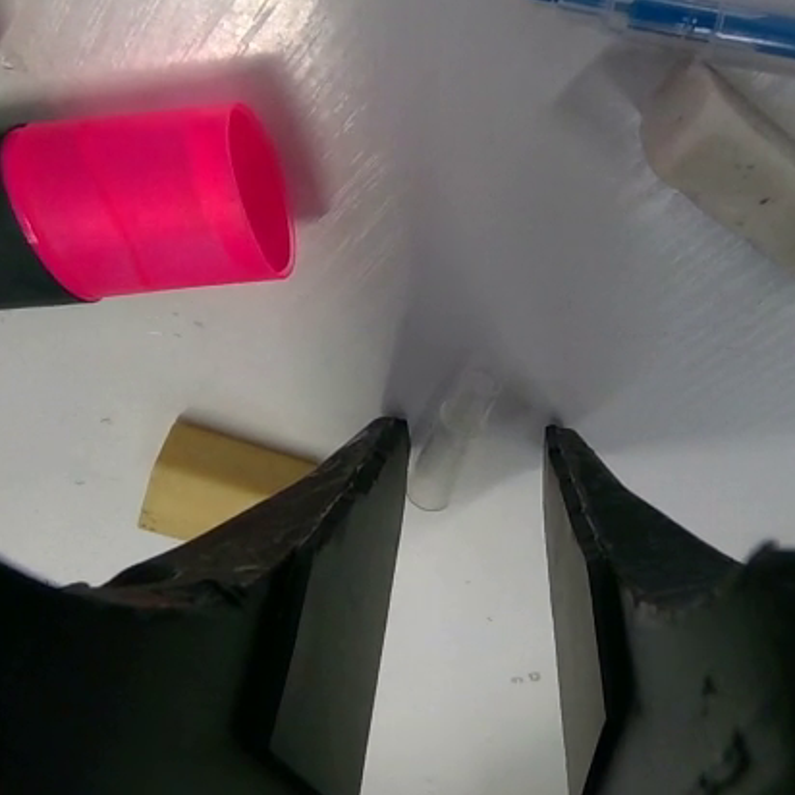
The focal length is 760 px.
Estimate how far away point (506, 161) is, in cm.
11.3
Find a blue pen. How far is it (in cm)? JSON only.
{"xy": [743, 27], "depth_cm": 9.5}
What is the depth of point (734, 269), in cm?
12.5
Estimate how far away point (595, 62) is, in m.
0.104
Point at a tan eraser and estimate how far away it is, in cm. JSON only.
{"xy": [709, 143], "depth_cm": 9.2}
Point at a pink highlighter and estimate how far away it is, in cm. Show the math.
Position in the image: (80, 211)
Edges: (73, 121), (92, 300)
Apparent size = √((92 - 73)² + (300 - 121)²) = 180 px
Real size ≈ 2.6 cm
Depth = focal length · real size / apparent size = 760 · 2.6 / 180 = 11.0 cm
